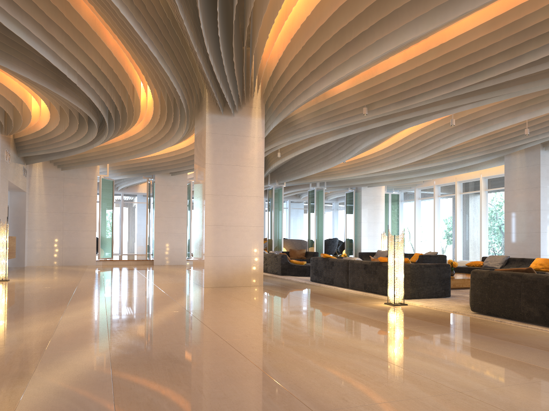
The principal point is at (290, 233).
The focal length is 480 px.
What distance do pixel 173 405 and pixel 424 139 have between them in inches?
461

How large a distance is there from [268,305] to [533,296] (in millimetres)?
3434

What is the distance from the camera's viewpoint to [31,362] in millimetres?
3564

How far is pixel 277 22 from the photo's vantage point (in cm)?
711

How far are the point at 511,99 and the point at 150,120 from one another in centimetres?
864

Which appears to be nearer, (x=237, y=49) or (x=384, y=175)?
(x=237, y=49)

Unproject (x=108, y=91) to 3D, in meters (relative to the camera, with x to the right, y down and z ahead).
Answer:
(-3.38, -2.61, 8.78)

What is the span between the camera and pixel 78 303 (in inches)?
273

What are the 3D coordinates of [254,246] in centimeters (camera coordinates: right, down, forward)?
(-75, 29, 994)

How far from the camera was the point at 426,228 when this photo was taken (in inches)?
854

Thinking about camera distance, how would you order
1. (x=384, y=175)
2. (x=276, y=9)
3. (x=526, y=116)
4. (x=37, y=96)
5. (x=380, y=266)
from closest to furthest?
(x=276, y=9) → (x=380, y=266) → (x=526, y=116) → (x=37, y=96) → (x=384, y=175)

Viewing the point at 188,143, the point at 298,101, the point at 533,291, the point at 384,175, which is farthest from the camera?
the point at 384,175

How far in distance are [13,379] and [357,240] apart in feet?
64.6

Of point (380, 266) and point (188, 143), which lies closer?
point (380, 266)

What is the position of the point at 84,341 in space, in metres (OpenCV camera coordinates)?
(-1.88, 0.99, 4.34)

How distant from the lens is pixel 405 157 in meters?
15.1

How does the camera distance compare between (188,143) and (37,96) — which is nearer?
(37,96)

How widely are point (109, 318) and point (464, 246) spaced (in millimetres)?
16623

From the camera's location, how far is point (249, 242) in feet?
32.4

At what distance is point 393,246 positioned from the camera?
7.20 meters

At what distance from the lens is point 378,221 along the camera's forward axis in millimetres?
22216

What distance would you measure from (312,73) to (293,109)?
163 cm

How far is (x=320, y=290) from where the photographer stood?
362 inches
